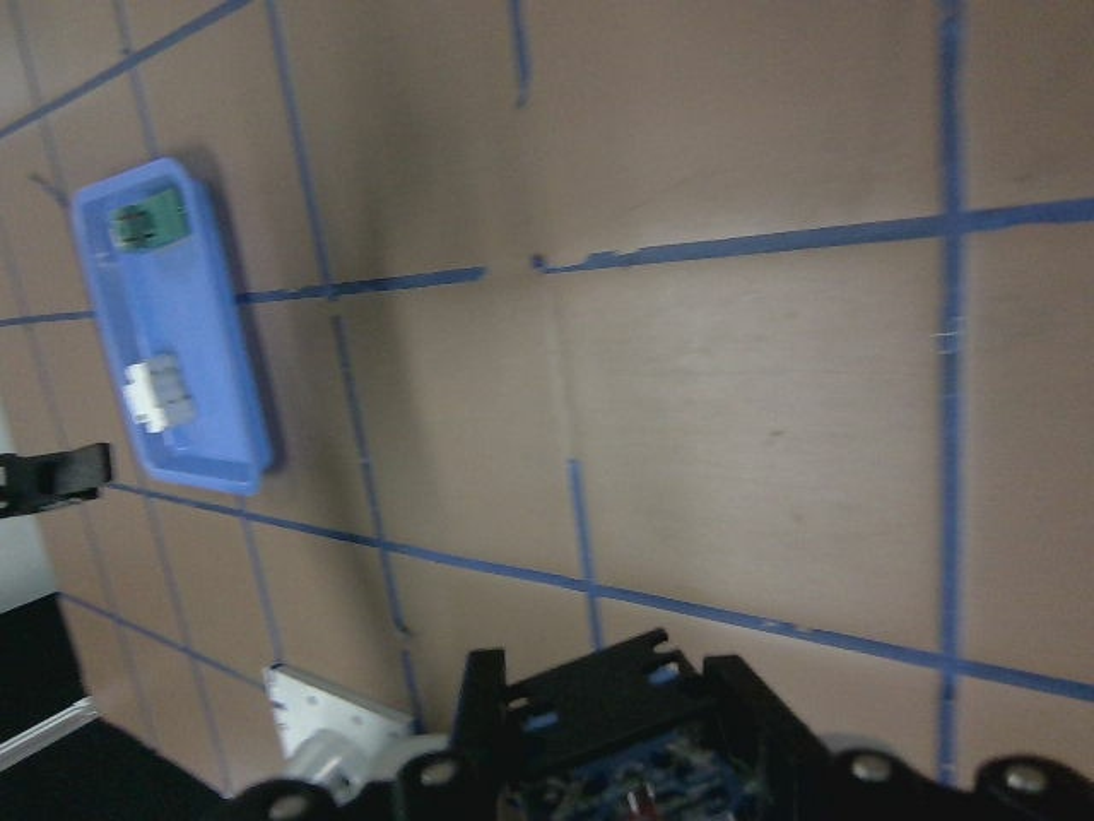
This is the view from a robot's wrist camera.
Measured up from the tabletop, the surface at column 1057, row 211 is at 0.0 centimetres.
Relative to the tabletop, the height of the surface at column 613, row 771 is 33.0 centimetres.
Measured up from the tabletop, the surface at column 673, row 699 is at 31.4 centimetres.
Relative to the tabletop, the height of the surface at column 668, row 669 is 30.5 centimetres.
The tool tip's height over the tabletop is 31.0 centimetres.
